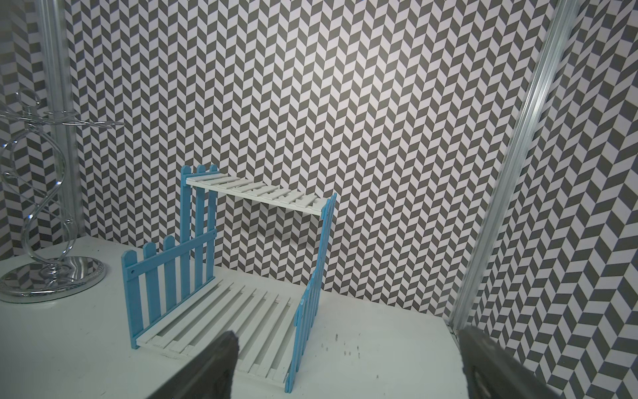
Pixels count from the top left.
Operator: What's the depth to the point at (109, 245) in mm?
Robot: From the lens, the point at (109, 245) is about 644 mm away.
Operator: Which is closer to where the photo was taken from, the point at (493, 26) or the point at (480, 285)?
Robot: Comparing the point at (493, 26) and the point at (480, 285), the smaller distance from the camera belongs to the point at (493, 26).
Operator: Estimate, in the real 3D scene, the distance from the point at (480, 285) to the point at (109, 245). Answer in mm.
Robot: The 3D distance between the point at (480, 285) and the point at (109, 245) comes to 1053 mm.
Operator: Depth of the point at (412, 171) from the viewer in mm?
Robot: In camera coordinates, the point at (412, 171) has a depth of 589 mm.
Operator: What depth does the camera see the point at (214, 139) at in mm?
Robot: In this image, the depth of the point at (214, 139) is roughly 605 mm.
